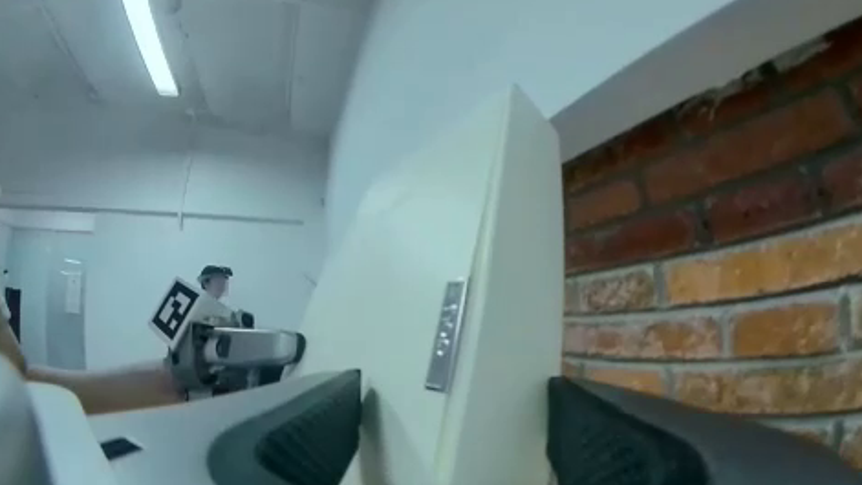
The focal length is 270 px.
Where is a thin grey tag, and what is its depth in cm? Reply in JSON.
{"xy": [447, 337], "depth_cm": 8.6}
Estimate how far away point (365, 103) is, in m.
1.158
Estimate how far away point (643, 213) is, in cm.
29.2
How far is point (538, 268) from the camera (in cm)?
10.5
